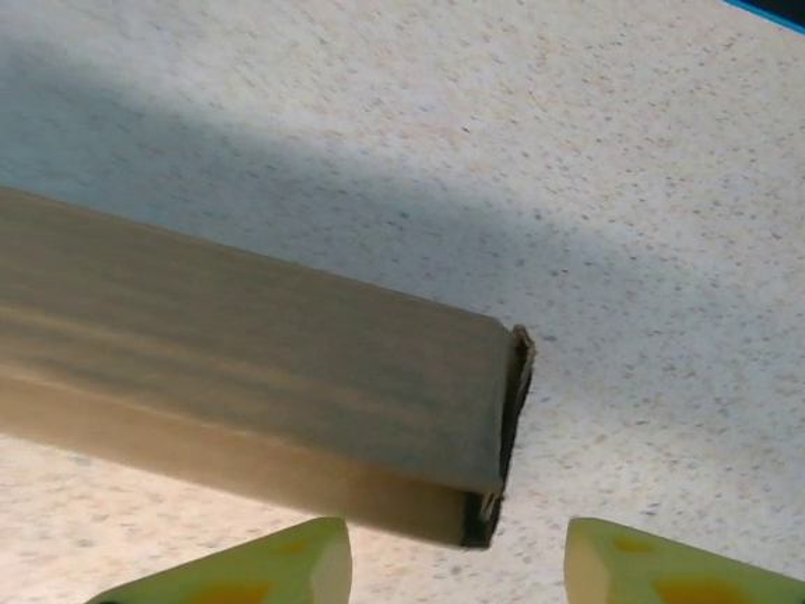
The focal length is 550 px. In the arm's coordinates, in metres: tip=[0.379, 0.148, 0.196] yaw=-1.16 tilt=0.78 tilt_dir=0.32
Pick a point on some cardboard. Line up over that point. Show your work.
Cardboard: at (238, 371)
Going straight down, the gripper lands at: (448, 540)
Offset right in the picture ≈ -0.044 m
Offset up in the picture ≈ 0.034 m
Picture right, in the arm's axes = (cos(yaw), sin(yaw)) = (cos(-1.16), sin(-1.16)) = (0.399, -0.917)
Picture up, in the arm's axes = (-sin(yaw), cos(yaw)) = (0.917, 0.399)
Move = offset right * picture right + offset up * picture up = -0.044 * (0.399, -0.917) + 0.034 * (0.917, 0.399) = (0.014, 0.054) m
Goal = tip + move = (0.379, 0.148) + (0.014, 0.054) = (0.393, 0.202) m
Distance to move = sqrt(0.014^2 + 0.054^2) = 0.056 m
Lined up to begin with (within 0.02 m)? 0.056 >= 0.02, so no
